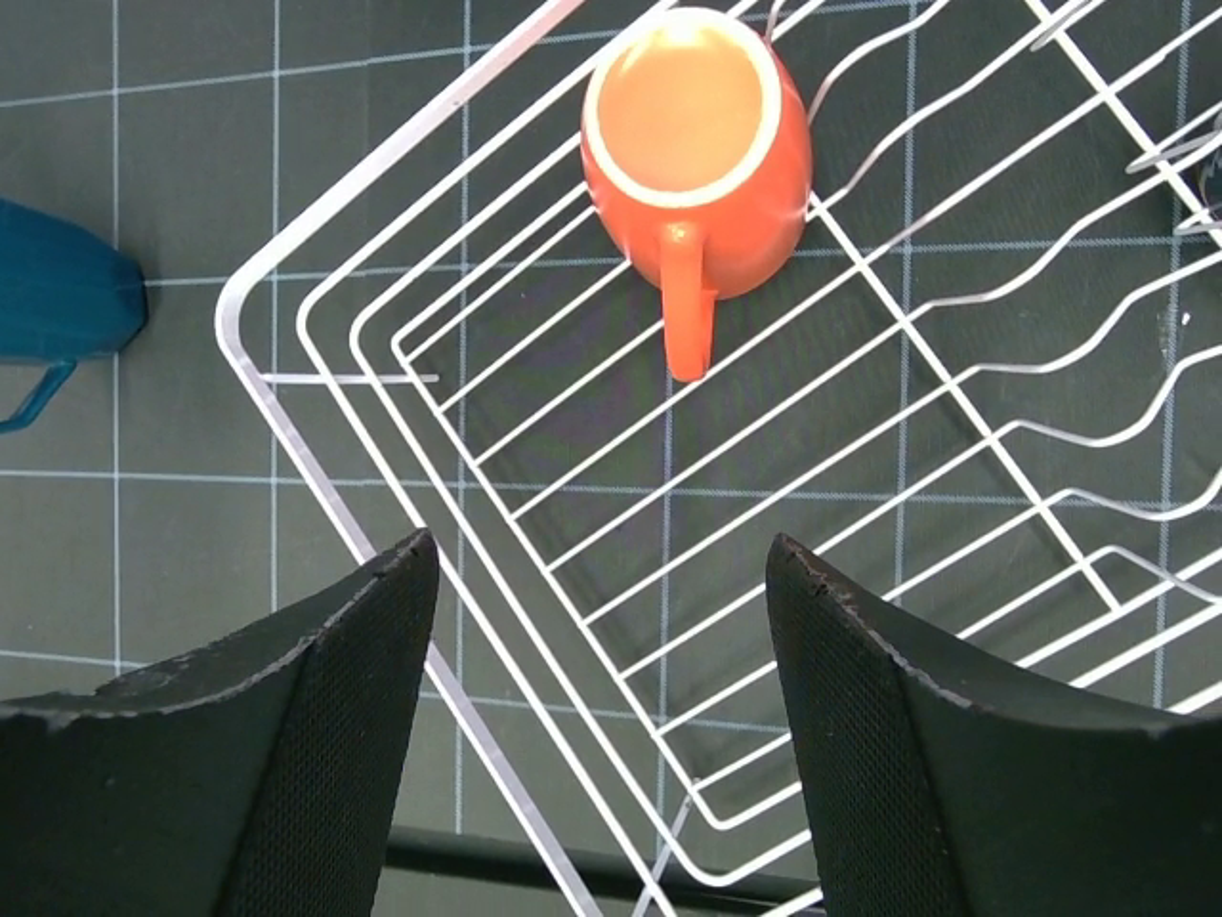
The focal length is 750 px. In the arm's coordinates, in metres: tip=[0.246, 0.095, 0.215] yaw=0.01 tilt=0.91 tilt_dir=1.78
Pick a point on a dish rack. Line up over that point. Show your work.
Dish rack: pixel (718, 810)
Where the gripper would land: (716, 500)
Error right in the picture ≈ 0.002 m
Error up in the picture ≈ -0.146 m
Picture right, in the arm's axes = (cos(yaw), sin(yaw)) = (cos(0.01), sin(0.01)) = (1.000, 0.010)
Picture up, in the arm's axes = (-sin(yaw), cos(yaw)) = (-0.010, 1.000)
Move = error right · picture right + error up · picture up = 0.002 · (1.000, 0.010) + (-0.146) · (-0.010, 1.000) = (0.003, -0.146) m
New position = tip + move = (0.246, 0.095) + (0.003, -0.146) = (0.249, -0.051) m
Length of the move = √(0.003² + (-0.146)²) = 0.146 m
Lined up before moving (within 0.02 m)? 0.146 ≥ 0.02, so no
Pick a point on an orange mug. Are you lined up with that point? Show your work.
Orange mug: pixel (697, 157)
Where the gripper would land: (716, 500)
Error right in the picture ≈ 0.009 m (measured parallel to the ground, though from here the point appears left of the landing spot)
Error up in the picture ≈ 0.106 m
Picture right, in the arm's axes = (cos(yaw), sin(yaw)) = (cos(0.01), sin(0.01)) = (1.000, 0.010)
Picture up, in the arm's axes = (-sin(yaw), cos(yaw)) = (-0.010, 1.000)
Move = error right · picture right + error up · picture up = 0.009 · (1.000, 0.010) + 0.106 · (-0.010, 1.000) = (0.008, 0.106) m
New position = tip + move = (0.246, 0.095) + (0.008, 0.106) = (0.254, 0.201) m
Length of the move = √(0.008² + 0.106²) = 0.106 m
Lined up (within 0.02 m)? 0.106 ≥ 0.02, so no
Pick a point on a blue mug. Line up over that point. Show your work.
Blue mug: pixel (73, 306)
Where the gripper would land: (716, 500)
Error right in the picture ≈ -0.309 m
Error up in the picture ≈ 0.092 m
Picture right, in the arm's axes = (cos(yaw), sin(yaw)) = (cos(0.01), sin(0.01)) = (1.000, 0.010)
Picture up, in the arm's axes = (-sin(yaw), cos(yaw)) = (-0.010, 1.000)
Move = error right · picture right + error up · picture up = -0.309 · (1.000, 0.010) + 0.092 · (-0.010, 1.000) = (-0.310, 0.089) m
New position = tip + move = (0.246, 0.095) + (-0.310, 0.089) = (-0.064, 0.184) m
Length of the move = √((-0.310)² + 0.089²) = 0.323 m
Lined up before moving (within 0.02 m)? 0.323 ≥ 0.02, so no
